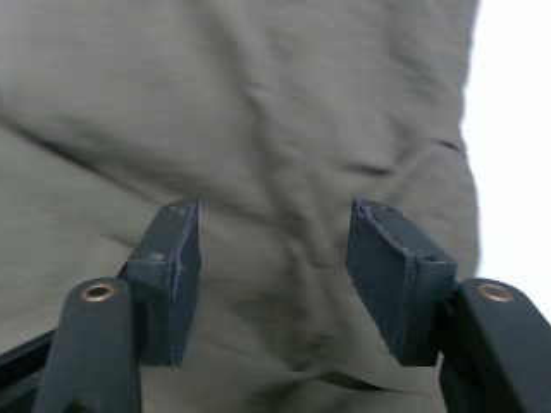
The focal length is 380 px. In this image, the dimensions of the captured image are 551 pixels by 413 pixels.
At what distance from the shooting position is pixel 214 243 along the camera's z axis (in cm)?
14.3

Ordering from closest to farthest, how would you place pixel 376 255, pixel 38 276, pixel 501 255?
pixel 376 255, pixel 38 276, pixel 501 255

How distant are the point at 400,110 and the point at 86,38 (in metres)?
0.14

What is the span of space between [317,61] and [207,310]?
0.399ft

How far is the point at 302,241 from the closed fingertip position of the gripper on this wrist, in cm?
3.8

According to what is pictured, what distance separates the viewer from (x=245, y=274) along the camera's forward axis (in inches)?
5.57

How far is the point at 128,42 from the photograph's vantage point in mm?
156

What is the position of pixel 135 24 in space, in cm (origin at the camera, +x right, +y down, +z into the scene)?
(-6.1, -7.9, 15.8)

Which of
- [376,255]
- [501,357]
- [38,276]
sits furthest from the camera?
[38,276]

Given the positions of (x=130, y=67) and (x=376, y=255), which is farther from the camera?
(x=130, y=67)

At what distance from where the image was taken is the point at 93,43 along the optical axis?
0.497 feet

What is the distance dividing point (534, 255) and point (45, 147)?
21.4 centimetres

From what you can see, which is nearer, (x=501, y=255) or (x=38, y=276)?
(x=38, y=276)

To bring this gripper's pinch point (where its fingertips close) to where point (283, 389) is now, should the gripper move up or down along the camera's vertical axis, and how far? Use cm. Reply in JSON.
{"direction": "down", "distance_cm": 5.5}

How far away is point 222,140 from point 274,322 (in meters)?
0.08

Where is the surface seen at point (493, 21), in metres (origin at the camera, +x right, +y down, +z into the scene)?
(0.123, -0.105, 0.221)

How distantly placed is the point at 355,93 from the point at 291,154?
4.7 cm

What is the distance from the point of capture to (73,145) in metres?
0.14

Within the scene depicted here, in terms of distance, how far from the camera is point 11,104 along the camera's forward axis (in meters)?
0.14

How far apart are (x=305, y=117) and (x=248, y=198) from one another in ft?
0.15

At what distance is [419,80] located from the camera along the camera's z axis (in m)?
0.19

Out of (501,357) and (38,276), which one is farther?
(38,276)

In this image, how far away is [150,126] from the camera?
5.75 inches

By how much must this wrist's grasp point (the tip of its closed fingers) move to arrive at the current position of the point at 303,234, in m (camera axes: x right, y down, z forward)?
(0.012, 0.005, 0.036)

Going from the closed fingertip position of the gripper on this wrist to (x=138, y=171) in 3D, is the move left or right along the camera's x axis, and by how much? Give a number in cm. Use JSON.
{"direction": "left", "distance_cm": 5.4}

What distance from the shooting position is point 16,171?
13.6cm

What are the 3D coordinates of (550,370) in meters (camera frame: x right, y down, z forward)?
(0.037, 0.022, 0.054)
